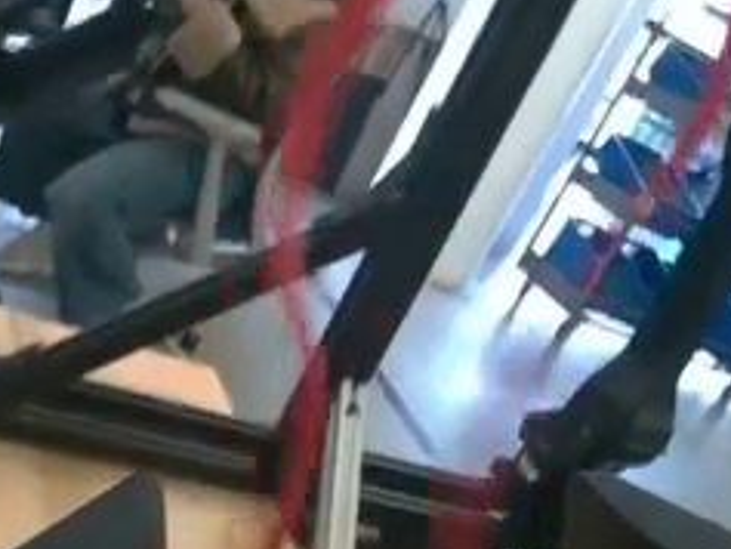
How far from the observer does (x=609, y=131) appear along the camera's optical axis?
4.768m

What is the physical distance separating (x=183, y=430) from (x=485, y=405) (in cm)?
302.3

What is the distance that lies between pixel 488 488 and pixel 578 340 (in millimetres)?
4020

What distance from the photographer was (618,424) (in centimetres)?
77.7

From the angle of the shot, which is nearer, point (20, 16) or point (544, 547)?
point (20, 16)

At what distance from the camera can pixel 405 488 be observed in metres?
0.776

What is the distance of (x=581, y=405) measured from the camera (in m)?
0.797

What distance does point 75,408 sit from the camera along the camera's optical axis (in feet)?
2.156

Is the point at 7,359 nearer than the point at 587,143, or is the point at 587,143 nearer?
the point at 7,359

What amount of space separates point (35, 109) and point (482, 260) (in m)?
4.787

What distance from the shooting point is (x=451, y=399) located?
3553 mm

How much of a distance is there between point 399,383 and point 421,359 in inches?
14.05

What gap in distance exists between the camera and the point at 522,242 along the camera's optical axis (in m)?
4.883

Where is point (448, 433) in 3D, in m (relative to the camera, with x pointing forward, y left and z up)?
(3.253, -0.264, -0.519)

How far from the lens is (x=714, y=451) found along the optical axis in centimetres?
425.6

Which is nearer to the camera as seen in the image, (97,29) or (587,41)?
(97,29)

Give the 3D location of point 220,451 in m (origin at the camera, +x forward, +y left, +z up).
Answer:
(0.699, 0.104, -0.126)

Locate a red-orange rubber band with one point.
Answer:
(313, 365)
